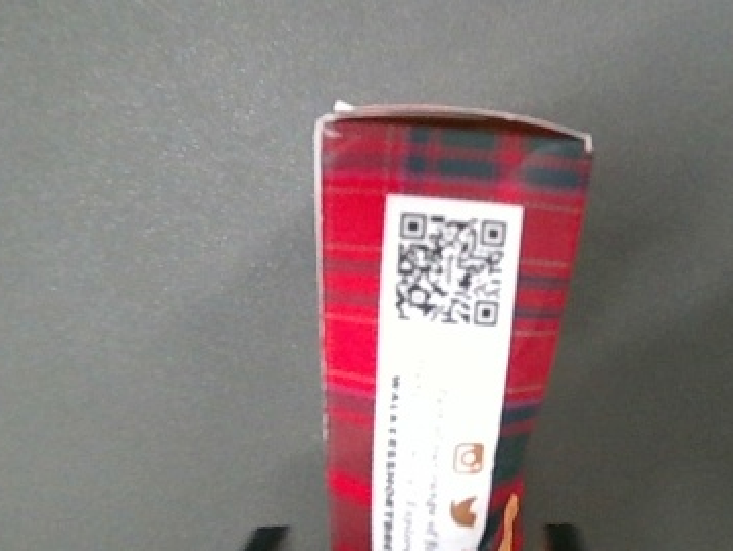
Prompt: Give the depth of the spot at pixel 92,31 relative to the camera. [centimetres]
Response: 21.6 centimetres

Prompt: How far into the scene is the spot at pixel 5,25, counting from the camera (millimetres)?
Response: 219 millimetres

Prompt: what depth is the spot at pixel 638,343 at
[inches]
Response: 8.4 inches

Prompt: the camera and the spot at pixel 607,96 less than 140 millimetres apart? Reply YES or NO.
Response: NO

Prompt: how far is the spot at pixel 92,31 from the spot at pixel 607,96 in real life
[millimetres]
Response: 135 millimetres

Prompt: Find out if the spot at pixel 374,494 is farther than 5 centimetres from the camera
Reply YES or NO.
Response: YES

